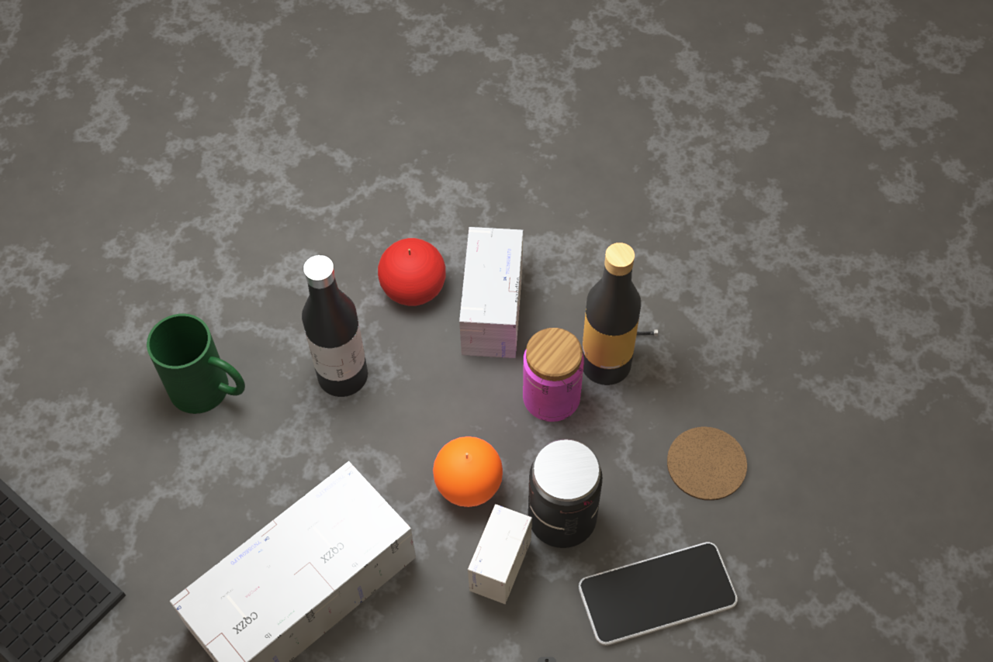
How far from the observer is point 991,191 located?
1696 millimetres

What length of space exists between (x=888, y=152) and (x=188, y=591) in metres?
1.040

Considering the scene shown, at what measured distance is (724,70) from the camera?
1.804 meters

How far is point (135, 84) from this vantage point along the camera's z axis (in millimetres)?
1799

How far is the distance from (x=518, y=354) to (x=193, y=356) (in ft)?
1.263

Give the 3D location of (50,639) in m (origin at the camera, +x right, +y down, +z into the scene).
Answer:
(-0.470, 0.325, 1.393)

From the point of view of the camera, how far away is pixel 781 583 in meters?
1.432

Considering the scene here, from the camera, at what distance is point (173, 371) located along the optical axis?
145.5cm

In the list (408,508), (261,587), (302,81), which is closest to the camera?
(261,587)

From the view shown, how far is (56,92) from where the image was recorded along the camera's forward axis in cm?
179.4

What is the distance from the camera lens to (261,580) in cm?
134.9

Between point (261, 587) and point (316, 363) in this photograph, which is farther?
point (316, 363)

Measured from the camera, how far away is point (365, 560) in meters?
1.359

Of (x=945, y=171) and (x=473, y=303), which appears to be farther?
(x=945, y=171)

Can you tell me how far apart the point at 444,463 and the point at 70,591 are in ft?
1.386

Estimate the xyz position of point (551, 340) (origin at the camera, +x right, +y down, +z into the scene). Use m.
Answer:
(0.061, 0.011, 1.459)

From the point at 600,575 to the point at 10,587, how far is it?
0.634 m
